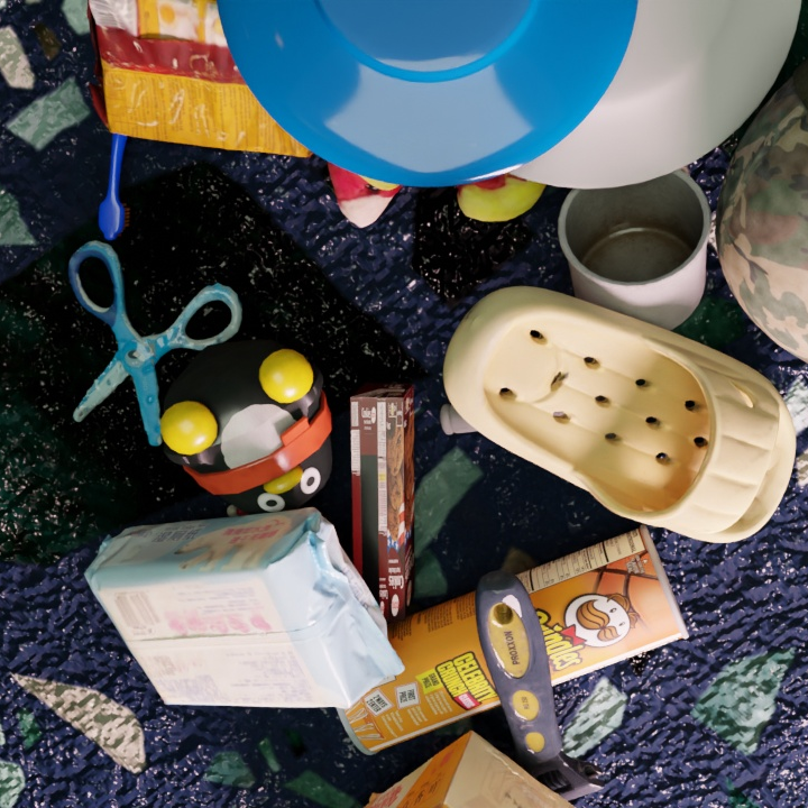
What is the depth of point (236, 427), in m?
0.575
